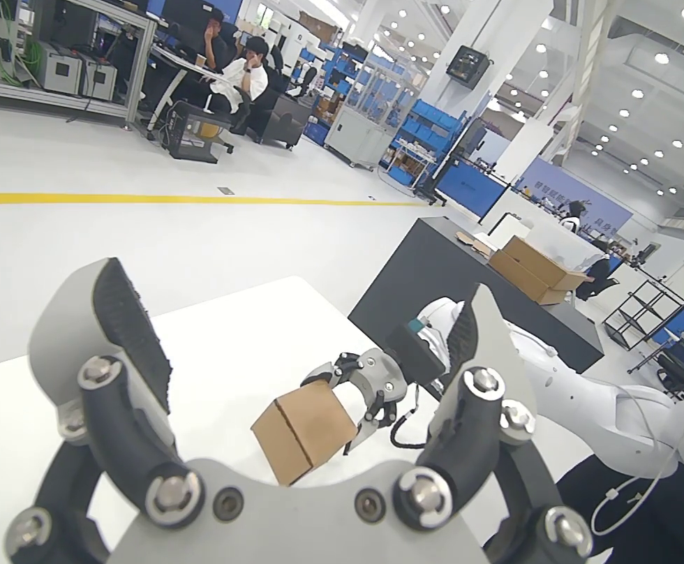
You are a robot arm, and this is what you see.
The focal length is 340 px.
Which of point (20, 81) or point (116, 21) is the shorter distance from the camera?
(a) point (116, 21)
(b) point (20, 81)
(b) point (20, 81)

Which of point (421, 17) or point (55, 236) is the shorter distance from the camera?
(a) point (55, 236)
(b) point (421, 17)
(a) point (55, 236)

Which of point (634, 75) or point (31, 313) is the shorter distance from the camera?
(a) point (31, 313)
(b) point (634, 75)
(a) point (31, 313)

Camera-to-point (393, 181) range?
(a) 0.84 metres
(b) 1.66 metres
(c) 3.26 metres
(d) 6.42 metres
(d) 6.42 metres

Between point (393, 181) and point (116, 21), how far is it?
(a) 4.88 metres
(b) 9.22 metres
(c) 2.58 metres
(a) 4.88 metres

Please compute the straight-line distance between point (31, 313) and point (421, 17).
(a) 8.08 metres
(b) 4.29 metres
(a) 8.08 metres

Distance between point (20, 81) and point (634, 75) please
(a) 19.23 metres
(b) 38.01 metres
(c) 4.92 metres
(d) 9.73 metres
(d) 9.73 metres

